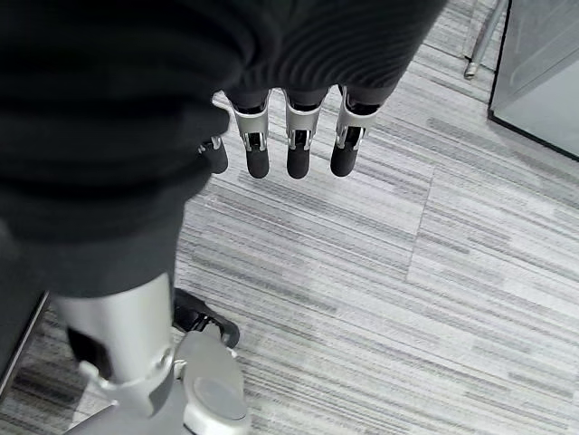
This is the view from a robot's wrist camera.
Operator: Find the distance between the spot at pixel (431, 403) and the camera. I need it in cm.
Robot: 57.6 centimeters.
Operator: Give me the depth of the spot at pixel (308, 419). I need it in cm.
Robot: 54.9 centimeters.
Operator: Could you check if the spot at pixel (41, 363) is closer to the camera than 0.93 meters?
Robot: Yes.
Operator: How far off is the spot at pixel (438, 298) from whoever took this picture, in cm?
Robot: 61.5 centimeters.
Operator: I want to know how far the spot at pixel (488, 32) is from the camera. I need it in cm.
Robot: 75.1 centimeters.
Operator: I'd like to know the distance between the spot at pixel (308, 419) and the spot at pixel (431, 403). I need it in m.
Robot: 0.251 meters.
